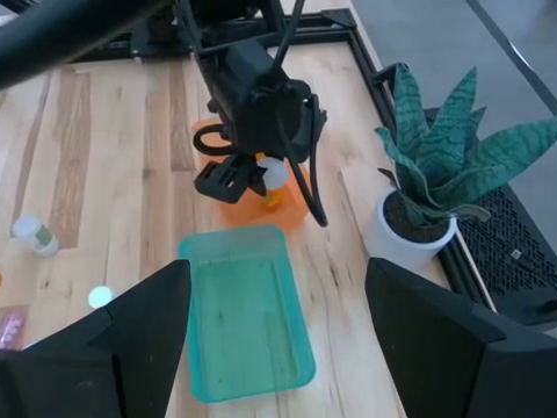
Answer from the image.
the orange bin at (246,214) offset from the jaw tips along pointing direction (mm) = 413
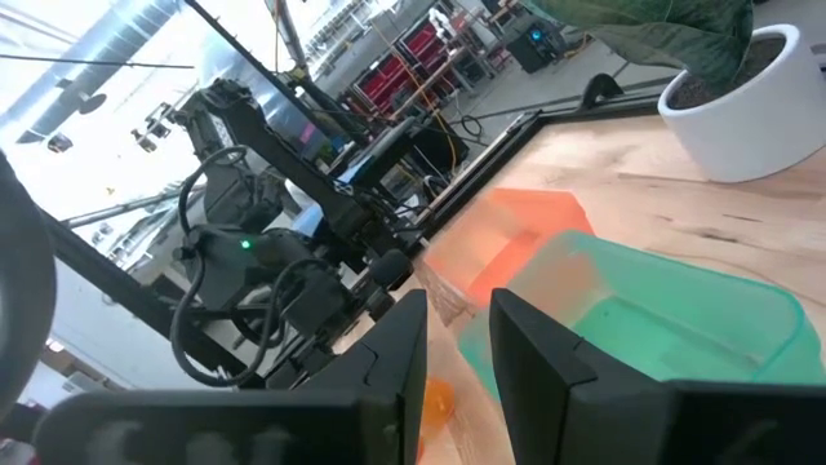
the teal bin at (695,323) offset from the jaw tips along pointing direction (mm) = 129
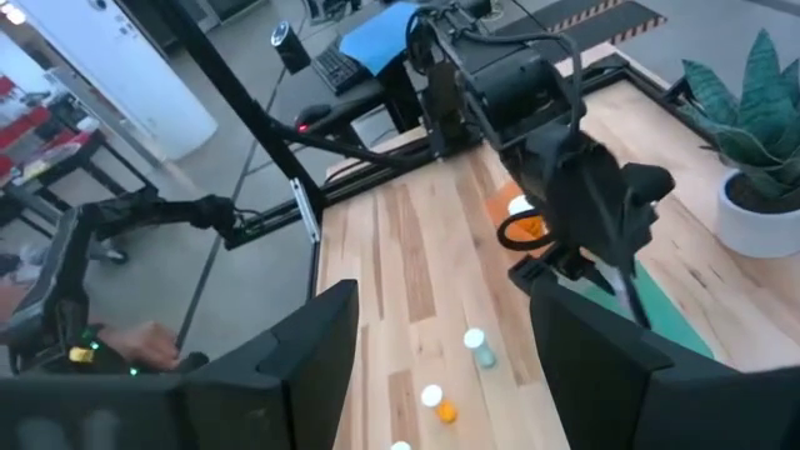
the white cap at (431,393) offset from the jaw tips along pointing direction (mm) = 288
